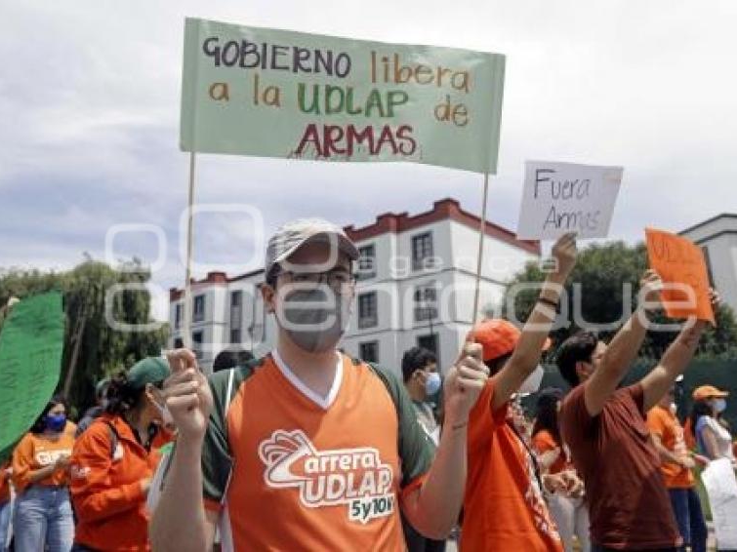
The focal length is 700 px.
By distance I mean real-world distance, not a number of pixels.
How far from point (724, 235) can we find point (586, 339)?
128 ft

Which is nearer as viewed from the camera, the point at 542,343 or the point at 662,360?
the point at 542,343

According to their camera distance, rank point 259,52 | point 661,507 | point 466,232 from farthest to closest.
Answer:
point 466,232
point 661,507
point 259,52

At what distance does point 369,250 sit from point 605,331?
15886 millimetres

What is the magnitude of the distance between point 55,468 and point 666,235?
4.42 meters

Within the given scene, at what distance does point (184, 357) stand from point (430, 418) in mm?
3510

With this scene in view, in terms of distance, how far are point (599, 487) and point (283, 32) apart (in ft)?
8.39

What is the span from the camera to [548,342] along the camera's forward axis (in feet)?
10.5

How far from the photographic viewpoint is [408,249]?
3909 cm

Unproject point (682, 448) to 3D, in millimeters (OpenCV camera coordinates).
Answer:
(2744, 1504, 6086)

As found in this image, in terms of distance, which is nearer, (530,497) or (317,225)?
(317,225)

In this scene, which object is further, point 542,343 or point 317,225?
point 542,343

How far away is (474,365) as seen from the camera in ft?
6.70

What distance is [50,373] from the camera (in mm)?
2583

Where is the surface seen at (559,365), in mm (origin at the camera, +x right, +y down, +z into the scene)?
(1081, 504, 3949)

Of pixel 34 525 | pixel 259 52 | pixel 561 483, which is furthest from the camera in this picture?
pixel 34 525

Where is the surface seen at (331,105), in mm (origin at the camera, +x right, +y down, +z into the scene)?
(-150, -691, 2853)

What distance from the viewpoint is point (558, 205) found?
3540mm

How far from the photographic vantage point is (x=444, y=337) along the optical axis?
36842mm

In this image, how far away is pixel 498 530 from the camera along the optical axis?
2726 millimetres

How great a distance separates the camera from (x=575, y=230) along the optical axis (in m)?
3.52

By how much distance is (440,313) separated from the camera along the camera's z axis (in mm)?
37844

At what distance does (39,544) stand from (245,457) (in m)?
4.63
